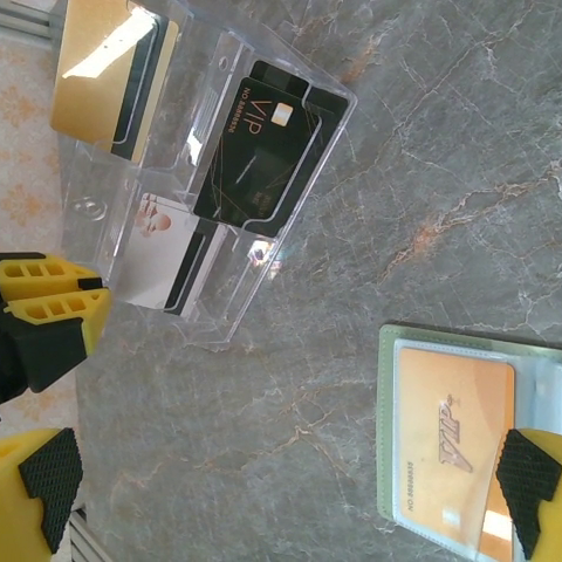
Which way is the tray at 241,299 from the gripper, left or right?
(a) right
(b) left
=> (b) left
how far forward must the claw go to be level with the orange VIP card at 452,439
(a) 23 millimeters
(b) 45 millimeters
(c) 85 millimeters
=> (c) 85 millimeters
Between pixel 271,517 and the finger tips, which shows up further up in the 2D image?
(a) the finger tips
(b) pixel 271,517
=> (a) the finger tips
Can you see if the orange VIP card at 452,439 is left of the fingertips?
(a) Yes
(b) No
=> (b) No
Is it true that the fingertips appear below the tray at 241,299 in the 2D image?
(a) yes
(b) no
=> (a) yes
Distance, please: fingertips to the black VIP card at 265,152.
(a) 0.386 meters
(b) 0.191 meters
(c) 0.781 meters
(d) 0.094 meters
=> (b) 0.191 meters
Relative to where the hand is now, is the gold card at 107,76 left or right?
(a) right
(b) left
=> (b) left
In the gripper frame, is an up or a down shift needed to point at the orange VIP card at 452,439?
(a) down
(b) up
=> (a) down
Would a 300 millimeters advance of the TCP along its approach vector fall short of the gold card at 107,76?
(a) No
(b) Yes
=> (a) No
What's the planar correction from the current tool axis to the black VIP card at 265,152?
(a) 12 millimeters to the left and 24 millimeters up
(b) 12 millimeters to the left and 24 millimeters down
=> (a) 12 millimeters to the left and 24 millimeters up
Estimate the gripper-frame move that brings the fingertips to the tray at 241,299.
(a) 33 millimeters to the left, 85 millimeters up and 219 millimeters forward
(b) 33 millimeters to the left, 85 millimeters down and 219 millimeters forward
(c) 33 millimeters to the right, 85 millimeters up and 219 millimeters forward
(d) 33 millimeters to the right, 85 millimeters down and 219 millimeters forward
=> (b) 33 millimeters to the left, 85 millimeters down and 219 millimeters forward
